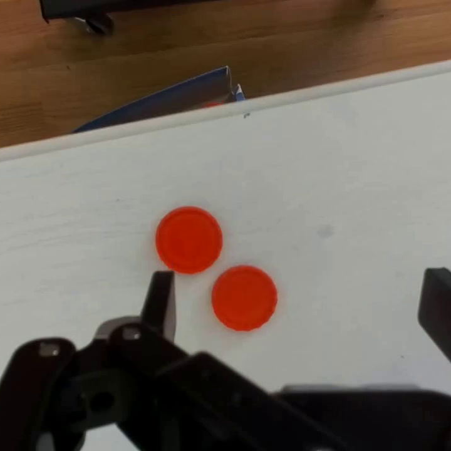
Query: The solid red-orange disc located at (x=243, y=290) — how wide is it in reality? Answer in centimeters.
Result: 3.1 centimeters
